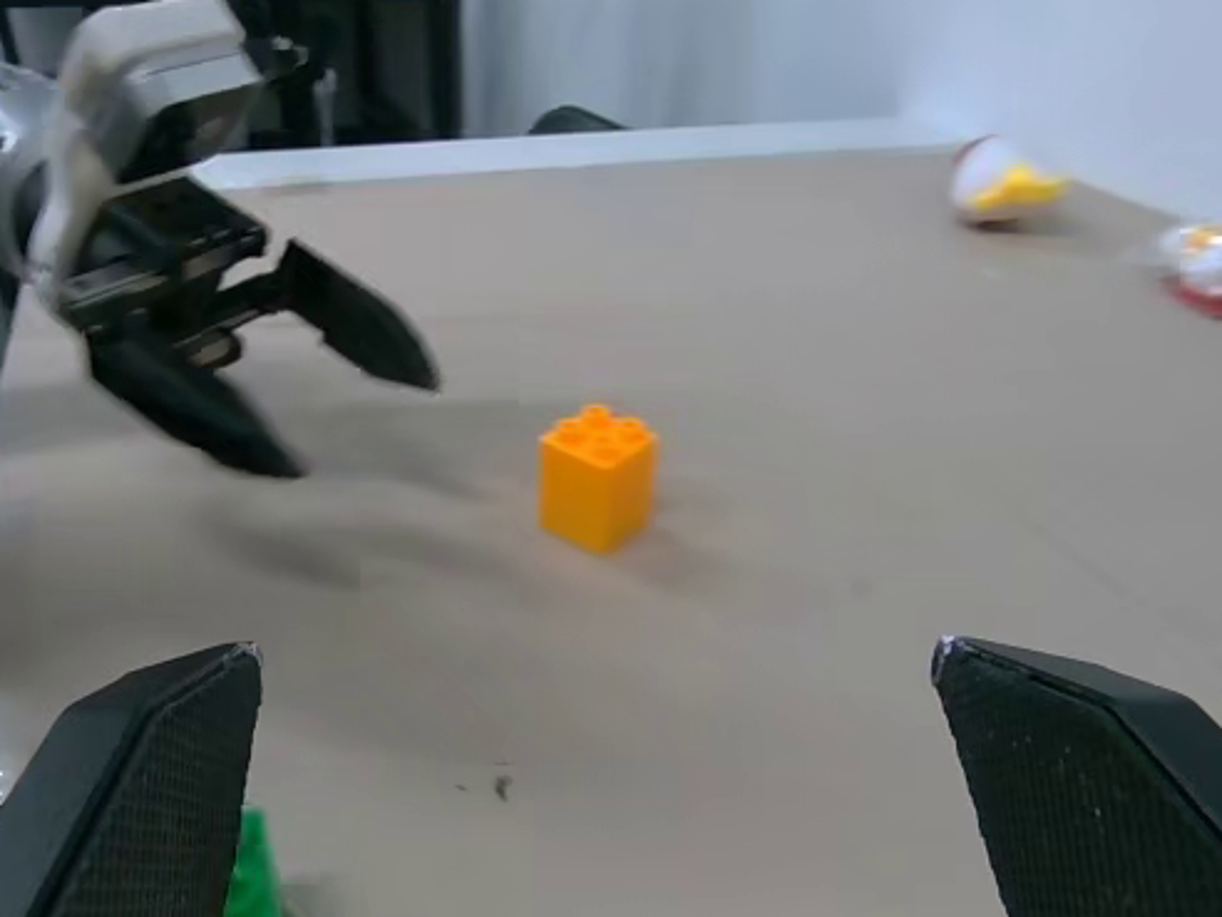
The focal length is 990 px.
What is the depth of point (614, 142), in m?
0.825
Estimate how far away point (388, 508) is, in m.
0.363
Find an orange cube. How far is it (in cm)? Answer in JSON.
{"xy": [599, 456], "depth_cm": 32.9}
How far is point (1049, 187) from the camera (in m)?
0.638
